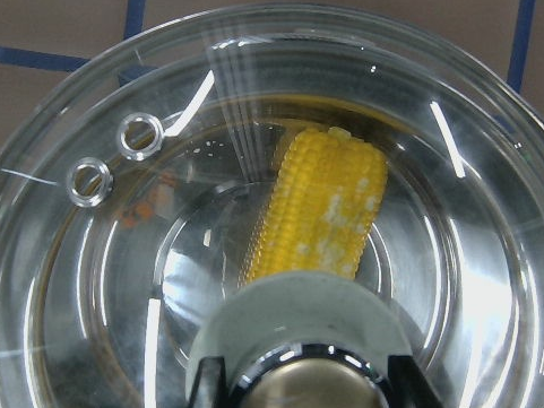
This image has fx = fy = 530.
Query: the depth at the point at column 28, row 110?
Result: 0.316 m.
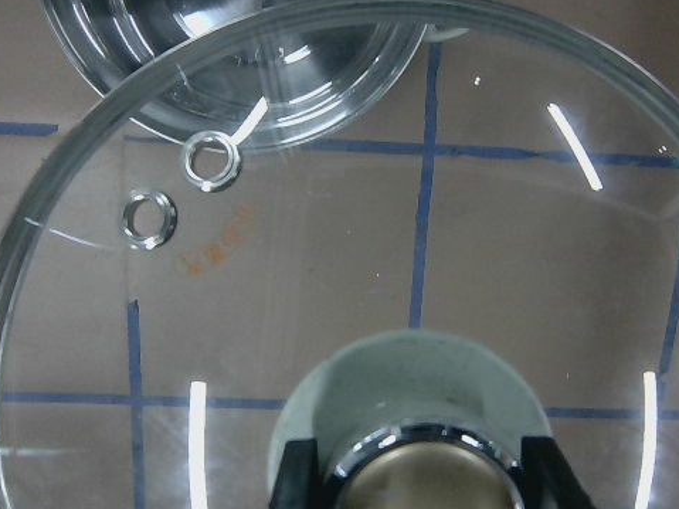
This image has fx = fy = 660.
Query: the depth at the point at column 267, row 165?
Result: 0.523 m.
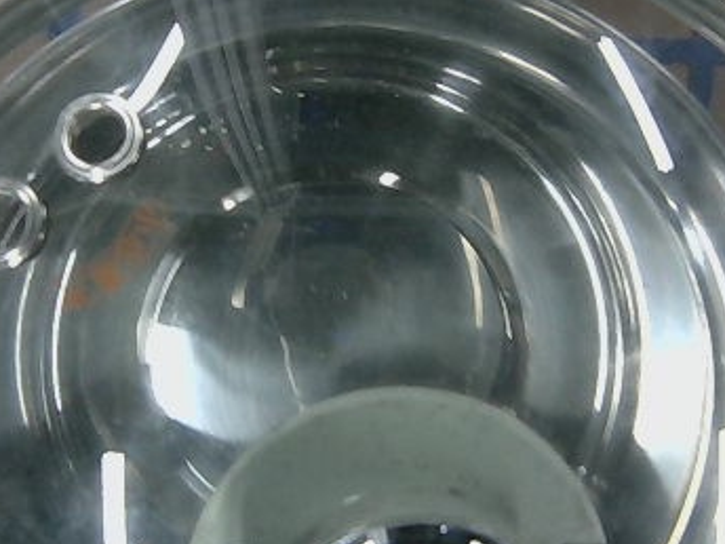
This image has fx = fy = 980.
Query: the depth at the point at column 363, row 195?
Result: 0.226 m.
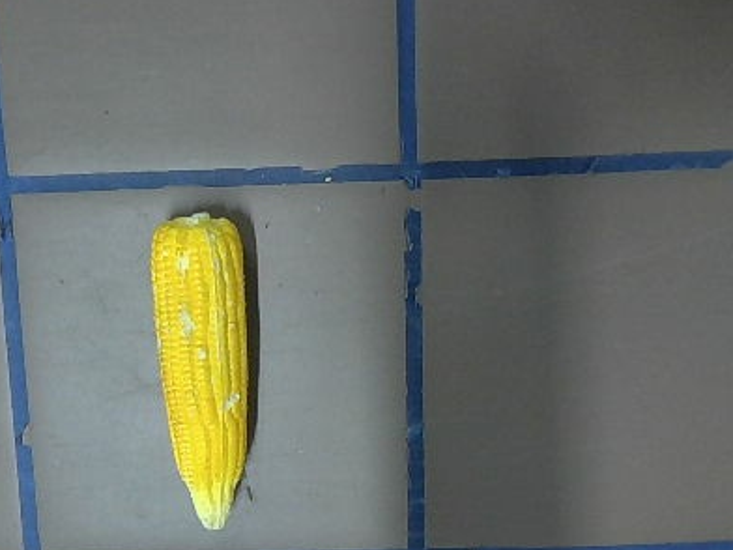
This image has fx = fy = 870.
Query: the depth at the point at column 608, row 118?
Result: 0.504 m.
